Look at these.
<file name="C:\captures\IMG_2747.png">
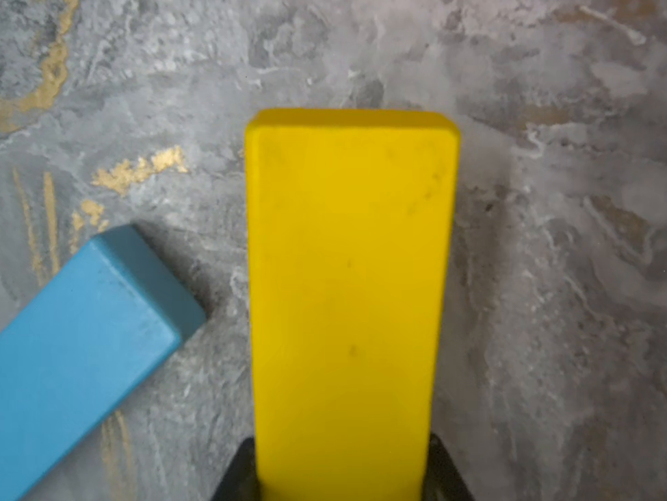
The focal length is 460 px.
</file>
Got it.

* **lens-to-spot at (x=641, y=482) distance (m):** 0.11
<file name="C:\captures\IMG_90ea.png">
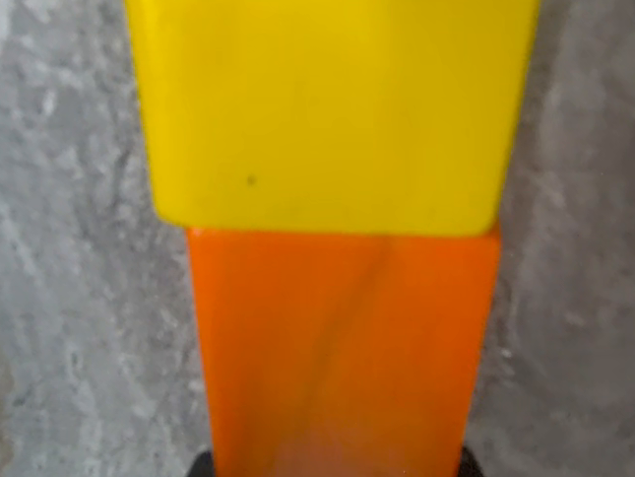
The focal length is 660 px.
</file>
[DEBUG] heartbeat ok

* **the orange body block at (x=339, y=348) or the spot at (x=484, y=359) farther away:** spot at (x=484, y=359)
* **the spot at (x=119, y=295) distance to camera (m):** 0.09
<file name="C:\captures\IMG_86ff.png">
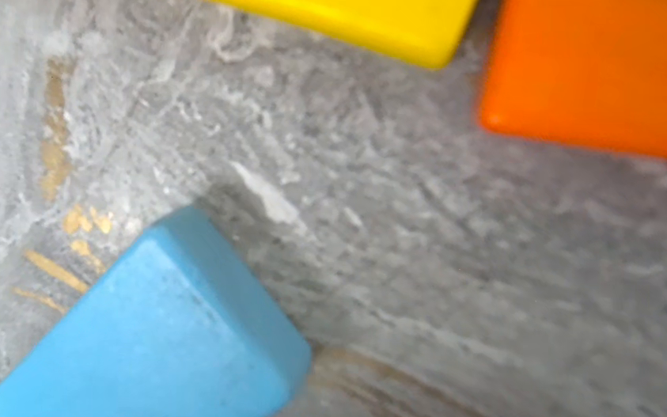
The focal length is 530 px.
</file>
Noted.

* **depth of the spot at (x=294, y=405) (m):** 0.08
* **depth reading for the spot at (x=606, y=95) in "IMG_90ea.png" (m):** 0.06
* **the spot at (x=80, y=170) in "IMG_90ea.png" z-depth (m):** 0.07
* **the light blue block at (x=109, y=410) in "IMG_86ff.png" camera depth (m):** 0.07
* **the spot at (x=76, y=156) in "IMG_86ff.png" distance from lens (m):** 0.08
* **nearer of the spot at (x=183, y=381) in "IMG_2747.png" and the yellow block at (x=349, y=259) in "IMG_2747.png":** yellow block at (x=349, y=259) in "IMG_2747.png"
